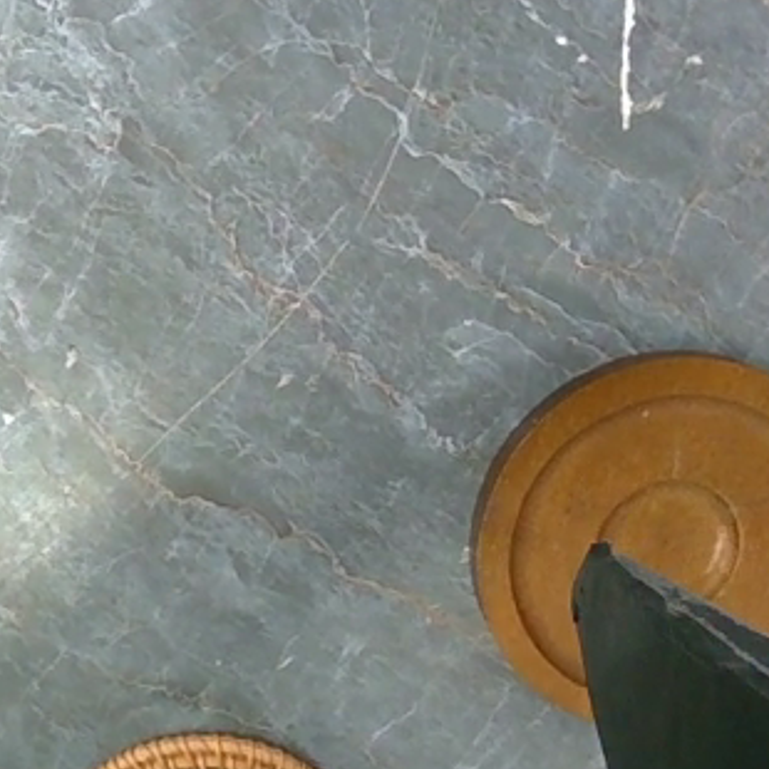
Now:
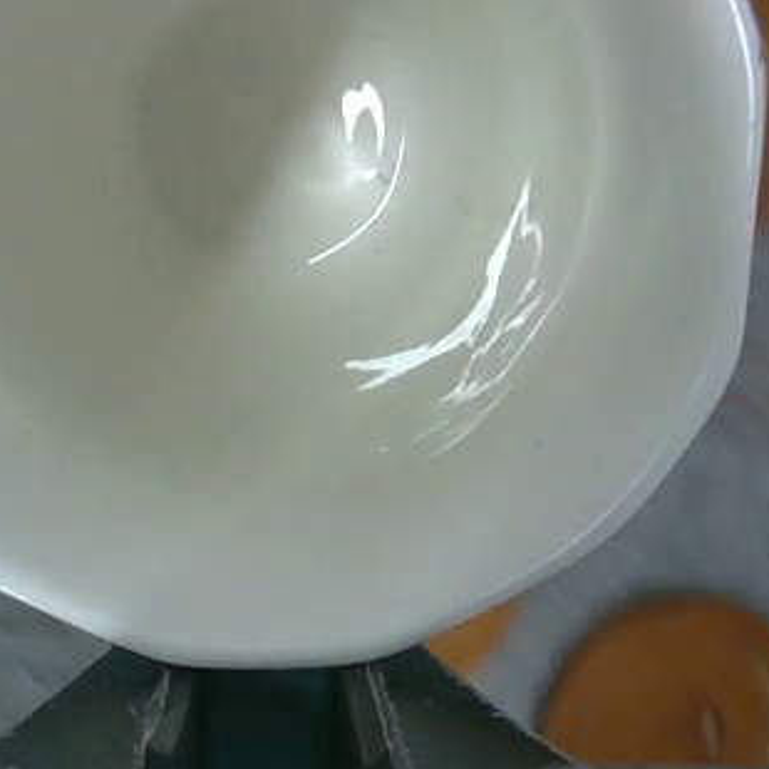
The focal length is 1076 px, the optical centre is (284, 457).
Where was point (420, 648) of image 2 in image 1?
on the gripper
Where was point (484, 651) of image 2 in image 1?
hidden
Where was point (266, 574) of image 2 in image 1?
out of view
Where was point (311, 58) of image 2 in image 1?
out of view
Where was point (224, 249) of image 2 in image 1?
out of view
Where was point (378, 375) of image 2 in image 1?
out of view
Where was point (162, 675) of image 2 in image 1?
on the gripper
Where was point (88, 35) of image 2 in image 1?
out of view
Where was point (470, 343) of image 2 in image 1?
out of view
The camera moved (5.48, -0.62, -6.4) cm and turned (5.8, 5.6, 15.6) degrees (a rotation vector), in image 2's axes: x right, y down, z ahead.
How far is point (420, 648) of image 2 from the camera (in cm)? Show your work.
Match in image 1: it moves with the camera, so can't triangulate
Estimated depth ≈ 10.6 cm
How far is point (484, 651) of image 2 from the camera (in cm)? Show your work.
Match in image 1: hidden, so can't triangulate
Estimated depth ≈ 38.5 cm
